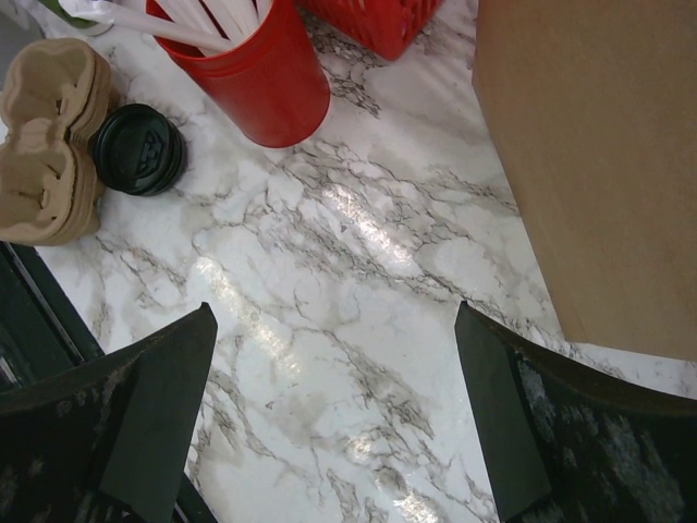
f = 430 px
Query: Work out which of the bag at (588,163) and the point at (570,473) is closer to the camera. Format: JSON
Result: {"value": "point at (570,473)"}
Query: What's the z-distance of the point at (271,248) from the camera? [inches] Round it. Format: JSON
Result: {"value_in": 17}
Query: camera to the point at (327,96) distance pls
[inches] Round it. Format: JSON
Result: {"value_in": 17}
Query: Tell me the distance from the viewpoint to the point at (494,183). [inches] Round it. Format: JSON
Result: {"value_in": 16}
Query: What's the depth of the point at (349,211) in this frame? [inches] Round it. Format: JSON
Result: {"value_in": 17}
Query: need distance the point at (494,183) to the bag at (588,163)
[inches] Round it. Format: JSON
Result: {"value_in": 7}
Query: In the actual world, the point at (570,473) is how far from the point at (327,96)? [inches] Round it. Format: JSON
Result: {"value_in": 17}
